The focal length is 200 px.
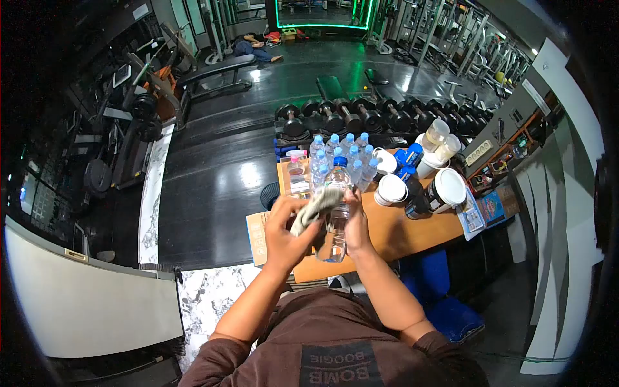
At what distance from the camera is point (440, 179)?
0.778m

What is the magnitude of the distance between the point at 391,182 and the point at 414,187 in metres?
0.365

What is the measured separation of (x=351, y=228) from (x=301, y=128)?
0.739 meters

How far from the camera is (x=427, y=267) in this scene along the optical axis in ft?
3.433

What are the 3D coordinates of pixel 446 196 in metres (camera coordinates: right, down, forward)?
(0.642, -0.031, 0.752)

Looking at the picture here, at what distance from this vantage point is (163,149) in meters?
1.985

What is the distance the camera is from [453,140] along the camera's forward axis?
68.0 centimetres

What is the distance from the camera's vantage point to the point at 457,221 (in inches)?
35.52

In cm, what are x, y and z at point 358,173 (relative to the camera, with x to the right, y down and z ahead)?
(21.1, -12.6, 80.5)

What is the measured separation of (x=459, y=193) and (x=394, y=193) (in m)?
0.359

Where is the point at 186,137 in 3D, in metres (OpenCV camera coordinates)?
(-1.486, -0.808, 2.015)

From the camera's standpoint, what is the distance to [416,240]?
0.848 m

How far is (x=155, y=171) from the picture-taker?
6.147ft

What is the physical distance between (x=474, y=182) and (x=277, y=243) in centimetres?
133.7

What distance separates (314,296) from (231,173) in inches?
64.51

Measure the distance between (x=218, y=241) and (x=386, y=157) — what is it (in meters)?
1.495

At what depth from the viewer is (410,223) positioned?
0.883 metres

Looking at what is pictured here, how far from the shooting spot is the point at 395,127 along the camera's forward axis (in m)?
1.036
